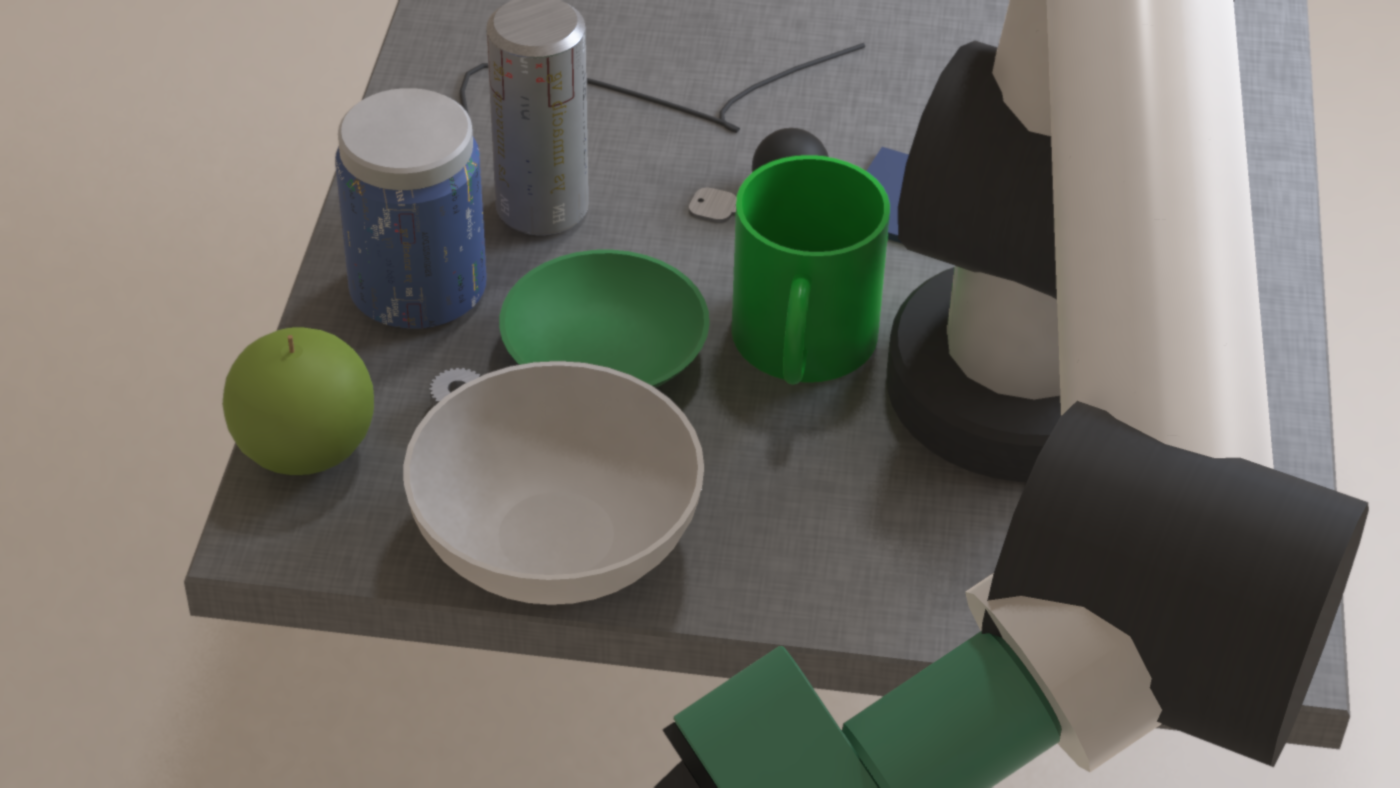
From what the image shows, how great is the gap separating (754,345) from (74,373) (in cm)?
104.3

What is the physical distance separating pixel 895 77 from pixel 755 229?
227 mm

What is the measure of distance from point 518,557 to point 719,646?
112mm

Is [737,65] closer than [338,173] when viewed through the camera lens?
No

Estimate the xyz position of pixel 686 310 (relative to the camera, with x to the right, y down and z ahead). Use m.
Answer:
(-0.007, -0.045, 1.371)

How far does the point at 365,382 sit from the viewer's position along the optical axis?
1.28 metres

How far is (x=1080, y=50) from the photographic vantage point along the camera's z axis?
1099 millimetres

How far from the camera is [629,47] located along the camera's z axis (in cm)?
156.2

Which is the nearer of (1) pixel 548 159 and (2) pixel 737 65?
(1) pixel 548 159

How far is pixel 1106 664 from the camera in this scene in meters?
0.95

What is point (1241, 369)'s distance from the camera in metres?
1.00

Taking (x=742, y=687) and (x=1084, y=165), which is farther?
(x=1084, y=165)

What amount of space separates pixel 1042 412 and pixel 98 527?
1.05 m

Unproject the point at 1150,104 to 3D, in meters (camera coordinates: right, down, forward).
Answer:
(0.189, -0.122, 1.064)

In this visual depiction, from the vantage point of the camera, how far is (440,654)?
2.00 m

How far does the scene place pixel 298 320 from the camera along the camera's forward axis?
4.539 feet

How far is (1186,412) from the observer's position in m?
0.98
